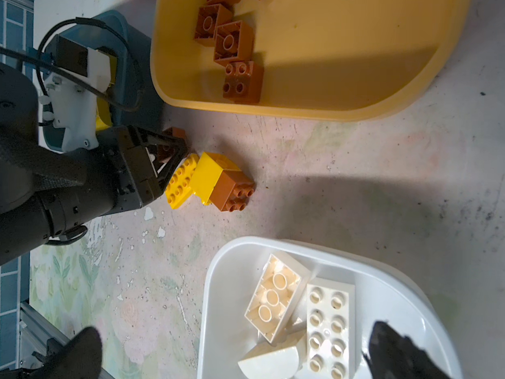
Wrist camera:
1. how much do we translate the arm in the plane normal to the approach direction to target the yellow tub located at (358, 24)
I need it in inches. Tell me briefly.
Approximately 4.1 in to the right and 3.7 in up.
2. Find: distance between gripper tips and the yellow brick located at (179, 191). I need it in inches. Tell me briefly.
Estimated at 9.4 in.
3. Distance from the end of the fingers to the shallow white plastic tub located at (377, 305), please. I need it in inches. Tell me briefly.
About 6.3 in straight-line.
4. How far forward, along the gripper's axis, is the yellow tub located at (358, 24) from the tips of the jaws in inches? Answer in a sentence.
The yellow tub located at (358, 24) is 7.1 in ahead.
